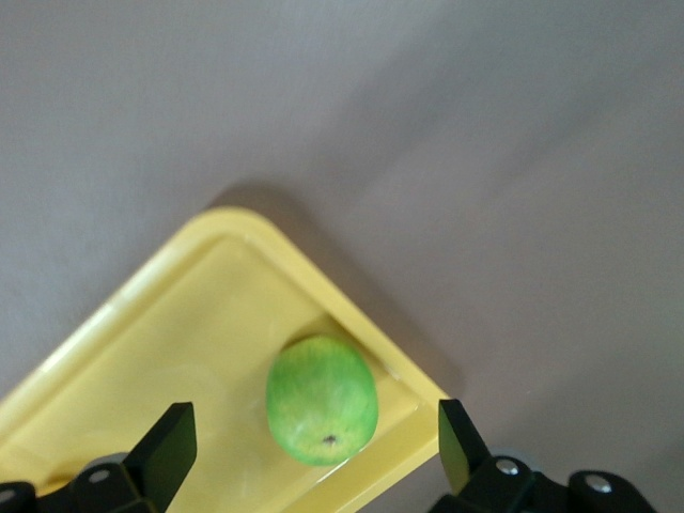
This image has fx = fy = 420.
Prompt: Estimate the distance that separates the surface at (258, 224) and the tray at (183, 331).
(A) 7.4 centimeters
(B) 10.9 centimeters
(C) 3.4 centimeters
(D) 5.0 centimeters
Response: (B)

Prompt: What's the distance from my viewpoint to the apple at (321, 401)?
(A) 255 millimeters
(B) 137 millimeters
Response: (A)

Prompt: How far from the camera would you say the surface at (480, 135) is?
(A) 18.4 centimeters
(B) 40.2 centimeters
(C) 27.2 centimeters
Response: (C)

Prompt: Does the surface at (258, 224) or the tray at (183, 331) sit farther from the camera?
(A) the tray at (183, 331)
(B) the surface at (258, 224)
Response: (A)

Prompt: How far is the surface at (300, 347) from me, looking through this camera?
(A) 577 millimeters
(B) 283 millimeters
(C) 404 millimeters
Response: (B)

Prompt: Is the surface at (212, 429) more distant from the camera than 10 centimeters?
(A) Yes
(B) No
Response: (A)

